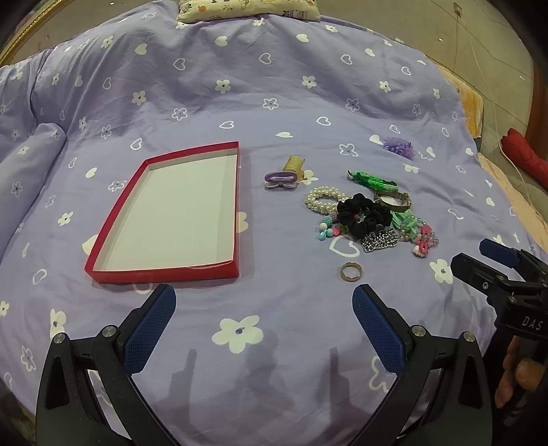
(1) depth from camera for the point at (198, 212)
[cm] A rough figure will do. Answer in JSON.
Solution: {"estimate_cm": 30}
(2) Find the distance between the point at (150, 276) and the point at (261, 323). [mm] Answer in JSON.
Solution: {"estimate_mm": 130}
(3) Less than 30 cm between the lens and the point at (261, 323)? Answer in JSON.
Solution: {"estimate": true}
